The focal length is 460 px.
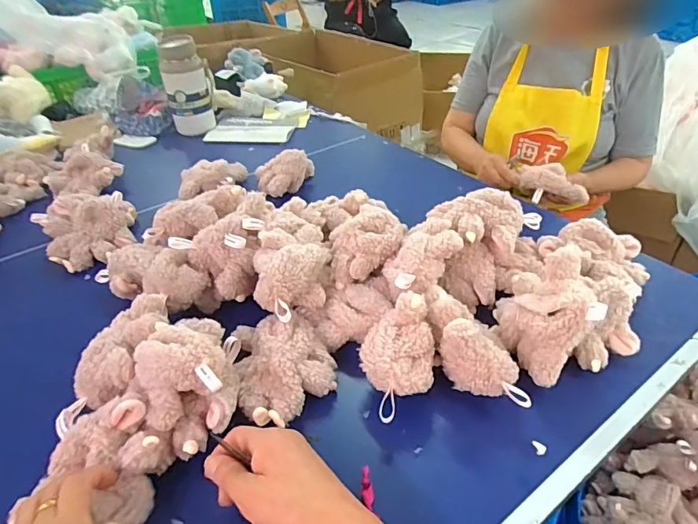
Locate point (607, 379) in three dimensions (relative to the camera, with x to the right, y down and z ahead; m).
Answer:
(0.276, 0.125, 0.489)

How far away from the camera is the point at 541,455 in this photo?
43.4 cm

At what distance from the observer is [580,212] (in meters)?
1.026

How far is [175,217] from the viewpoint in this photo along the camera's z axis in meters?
0.626

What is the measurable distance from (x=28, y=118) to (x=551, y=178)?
1201mm

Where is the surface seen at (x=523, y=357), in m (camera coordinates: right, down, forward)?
(0.190, 0.104, 0.498)

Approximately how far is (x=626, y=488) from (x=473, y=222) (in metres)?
0.581

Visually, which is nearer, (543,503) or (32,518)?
(32,518)

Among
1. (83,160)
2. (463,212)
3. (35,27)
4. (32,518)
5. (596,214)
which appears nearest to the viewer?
(32,518)

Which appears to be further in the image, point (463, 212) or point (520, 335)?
point (463, 212)

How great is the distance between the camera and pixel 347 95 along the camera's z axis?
155.0 cm

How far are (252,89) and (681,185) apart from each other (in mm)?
1164

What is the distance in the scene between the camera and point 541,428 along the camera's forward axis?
0.453m

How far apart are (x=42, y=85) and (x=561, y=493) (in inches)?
57.57

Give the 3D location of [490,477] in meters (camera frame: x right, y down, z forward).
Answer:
(0.131, 0.198, 0.423)

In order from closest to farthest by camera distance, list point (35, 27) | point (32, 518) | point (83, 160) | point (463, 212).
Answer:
point (32, 518)
point (463, 212)
point (83, 160)
point (35, 27)

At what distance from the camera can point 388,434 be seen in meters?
0.457

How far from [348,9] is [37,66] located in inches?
61.11

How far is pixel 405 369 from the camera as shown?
451 millimetres

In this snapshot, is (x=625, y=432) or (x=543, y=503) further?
(x=625, y=432)

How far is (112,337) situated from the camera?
48.2 centimetres

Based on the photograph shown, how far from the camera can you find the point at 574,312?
1.463 feet

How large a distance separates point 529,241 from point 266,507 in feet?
1.521
